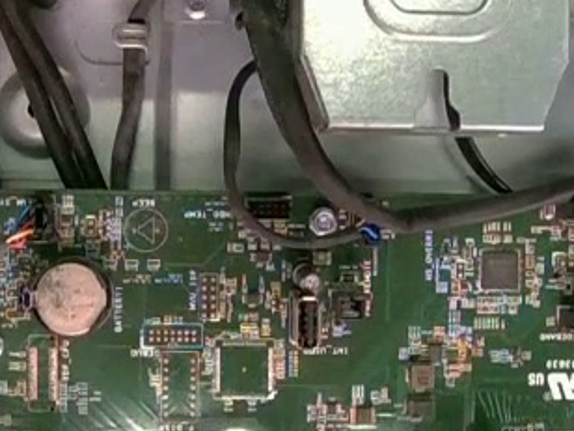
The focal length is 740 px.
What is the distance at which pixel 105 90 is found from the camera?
0.732 ft

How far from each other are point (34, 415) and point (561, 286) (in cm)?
15.7

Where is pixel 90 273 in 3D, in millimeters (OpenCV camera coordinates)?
(-54, 16, 199)

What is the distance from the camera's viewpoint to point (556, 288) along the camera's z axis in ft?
0.721

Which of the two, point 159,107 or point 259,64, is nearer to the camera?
point 259,64

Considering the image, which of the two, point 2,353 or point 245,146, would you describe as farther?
point 245,146

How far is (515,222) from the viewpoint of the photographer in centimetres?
21.9

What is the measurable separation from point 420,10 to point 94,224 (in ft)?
0.377

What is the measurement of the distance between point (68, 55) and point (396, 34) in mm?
127

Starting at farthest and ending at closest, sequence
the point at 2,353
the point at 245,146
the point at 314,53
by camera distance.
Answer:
1. the point at 245,146
2. the point at 2,353
3. the point at 314,53

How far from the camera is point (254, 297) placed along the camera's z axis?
0.209 m

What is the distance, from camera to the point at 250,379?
211 millimetres

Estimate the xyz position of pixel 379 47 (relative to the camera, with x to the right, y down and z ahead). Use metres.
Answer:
(0.016, -0.029, 0.131)

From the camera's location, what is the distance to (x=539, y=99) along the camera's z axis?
0.134 meters

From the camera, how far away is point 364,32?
0.427 feet

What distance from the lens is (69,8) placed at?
0.734 feet
